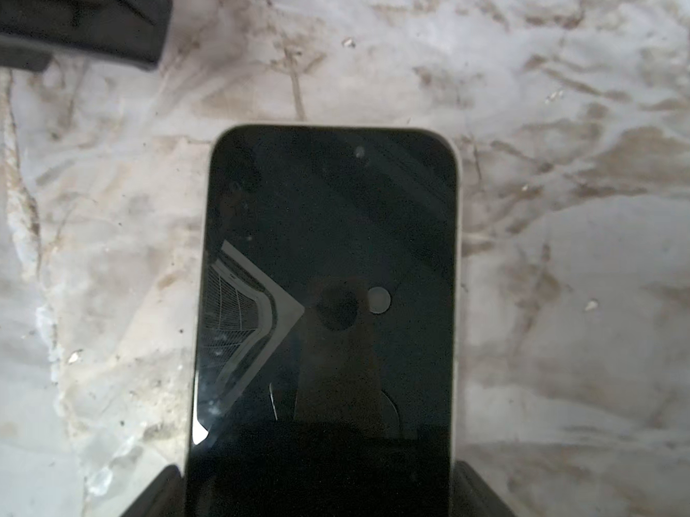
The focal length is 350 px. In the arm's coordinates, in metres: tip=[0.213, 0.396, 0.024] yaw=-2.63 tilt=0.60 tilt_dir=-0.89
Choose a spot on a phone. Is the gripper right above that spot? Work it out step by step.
Phone: pixel (318, 465)
Going straight down, the gripper lands at: (314, 478)
Error right in the picture ≈ 0.002 m
Error up in the picture ≈ 0.003 m
Picture right, in the arm's axes = (cos(yaw), sin(yaw)) = (cos(-2.63), sin(-2.63)) = (-0.872, -0.490)
Picture up, in the arm's axes = (-sin(yaw), cos(yaw)) = (0.490, -0.872)
Move = error right × picture right + error up × picture up = 0.002 × (-0.872, -0.490) + 0.003 × (0.490, -0.872) = (0.000, -0.004) m
New position = tip + move = (0.213, 0.396) + (0.000, -0.004) = (0.213, 0.392) m
Length of the move = √(0.000² + (-0.004)²) = 0.004 m
Lined up (within 0.02 m)? 0.004 < 0.02, so yes
